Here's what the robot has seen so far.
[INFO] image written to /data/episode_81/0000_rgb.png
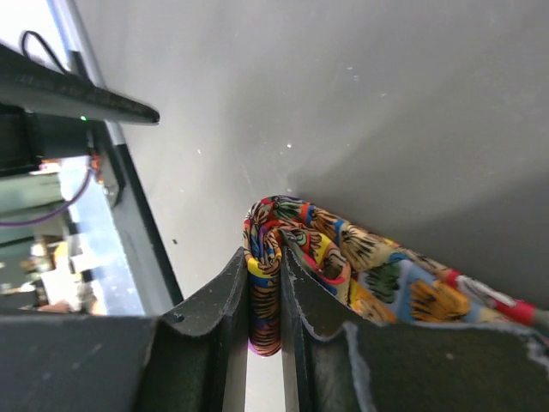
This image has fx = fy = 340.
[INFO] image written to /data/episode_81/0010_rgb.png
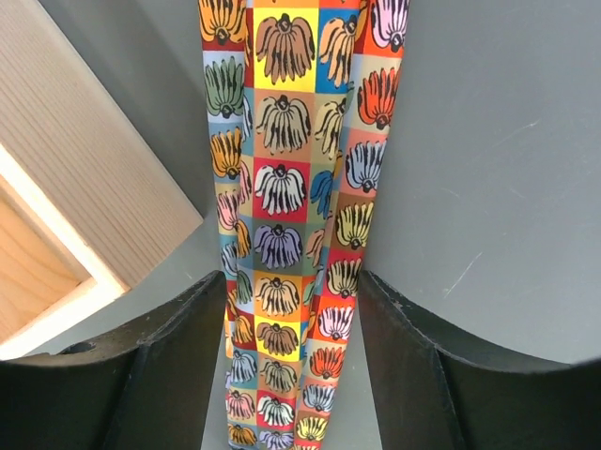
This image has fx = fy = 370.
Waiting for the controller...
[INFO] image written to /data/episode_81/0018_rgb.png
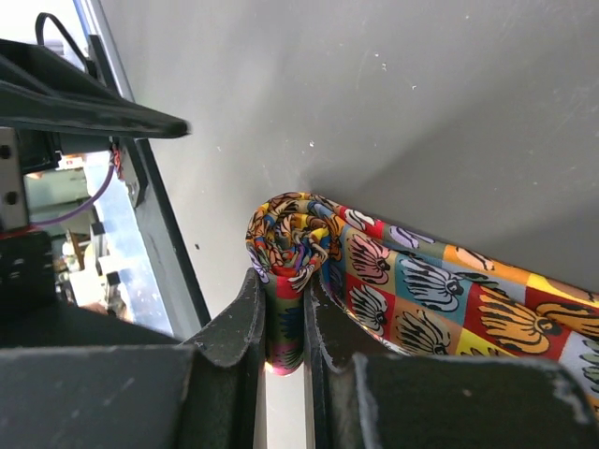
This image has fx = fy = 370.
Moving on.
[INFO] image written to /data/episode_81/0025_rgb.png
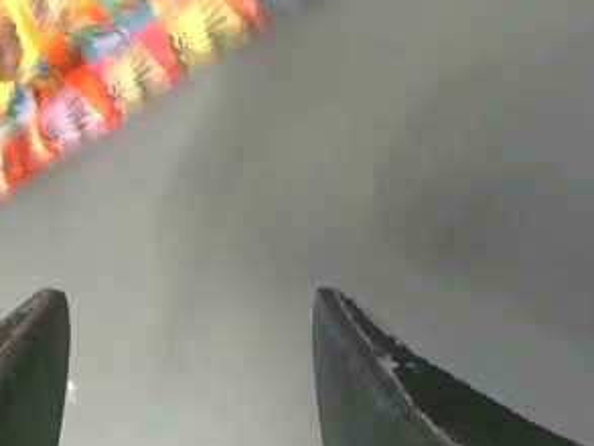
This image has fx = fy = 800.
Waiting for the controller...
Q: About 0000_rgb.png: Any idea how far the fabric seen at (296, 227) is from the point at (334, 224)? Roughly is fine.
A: 0.02 metres
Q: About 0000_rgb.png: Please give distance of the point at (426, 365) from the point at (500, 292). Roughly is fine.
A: 0.08 metres
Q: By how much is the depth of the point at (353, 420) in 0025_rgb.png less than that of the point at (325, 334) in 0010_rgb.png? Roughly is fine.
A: 0.04 metres
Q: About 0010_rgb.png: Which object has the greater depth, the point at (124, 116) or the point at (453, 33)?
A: the point at (124, 116)
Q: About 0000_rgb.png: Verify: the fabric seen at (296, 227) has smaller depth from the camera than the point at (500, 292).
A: nope
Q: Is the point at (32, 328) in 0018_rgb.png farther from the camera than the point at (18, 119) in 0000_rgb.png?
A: nope
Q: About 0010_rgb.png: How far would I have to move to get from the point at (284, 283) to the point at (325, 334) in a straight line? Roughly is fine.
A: 0.03 metres
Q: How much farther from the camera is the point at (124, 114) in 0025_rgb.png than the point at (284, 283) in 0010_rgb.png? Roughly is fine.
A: 0.05 metres
